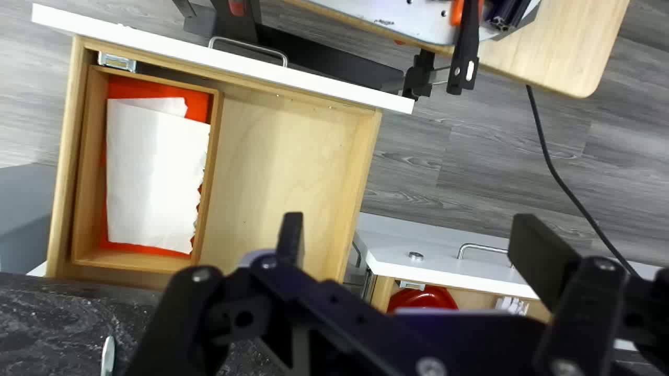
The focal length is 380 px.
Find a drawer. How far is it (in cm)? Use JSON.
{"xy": [296, 119], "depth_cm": 57.6}
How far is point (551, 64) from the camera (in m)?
0.485
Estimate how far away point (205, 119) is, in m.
0.538
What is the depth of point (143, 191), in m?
0.540
